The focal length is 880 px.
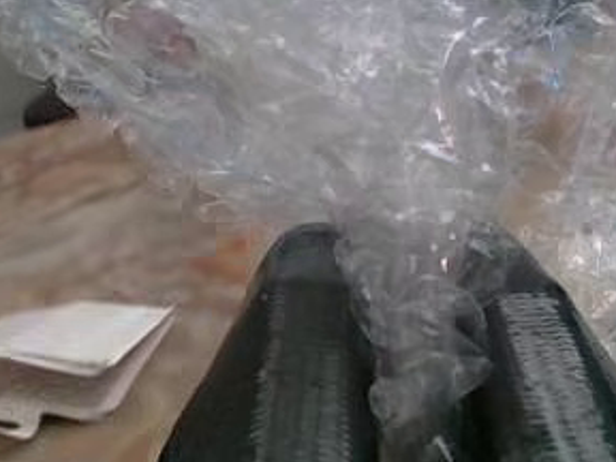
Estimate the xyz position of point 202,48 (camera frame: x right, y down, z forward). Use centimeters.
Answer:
(-1.2, -2.1, 9.8)

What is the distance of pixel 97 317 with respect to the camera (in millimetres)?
438

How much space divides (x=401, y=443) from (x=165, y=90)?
5.0 cm

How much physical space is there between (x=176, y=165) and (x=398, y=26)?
0.099 feet

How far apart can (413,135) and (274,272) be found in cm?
2.3

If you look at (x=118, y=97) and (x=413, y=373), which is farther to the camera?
(x=118, y=97)

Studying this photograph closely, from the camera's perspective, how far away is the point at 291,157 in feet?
0.31

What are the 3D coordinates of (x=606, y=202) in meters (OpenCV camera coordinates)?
(0.040, -0.004, 0.115)

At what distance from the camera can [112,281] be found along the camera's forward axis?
0.52 metres

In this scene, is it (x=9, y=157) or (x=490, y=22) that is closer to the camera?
(x=490, y=22)

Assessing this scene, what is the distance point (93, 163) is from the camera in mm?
792

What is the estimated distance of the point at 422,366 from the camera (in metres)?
0.07

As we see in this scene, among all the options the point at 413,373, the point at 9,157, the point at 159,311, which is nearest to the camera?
the point at 413,373

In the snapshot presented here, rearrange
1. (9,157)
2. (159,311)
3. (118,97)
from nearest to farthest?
(118,97), (159,311), (9,157)

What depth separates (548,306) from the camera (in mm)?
72

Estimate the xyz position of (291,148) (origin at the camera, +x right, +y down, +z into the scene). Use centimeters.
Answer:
(-0.2, -0.9, 9.4)

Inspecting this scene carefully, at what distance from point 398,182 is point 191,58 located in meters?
0.03

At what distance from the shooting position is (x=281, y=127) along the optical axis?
0.10 metres

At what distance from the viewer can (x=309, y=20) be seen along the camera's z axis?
96 mm

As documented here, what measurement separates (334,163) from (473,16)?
0.086 feet

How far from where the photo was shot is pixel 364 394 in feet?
0.22
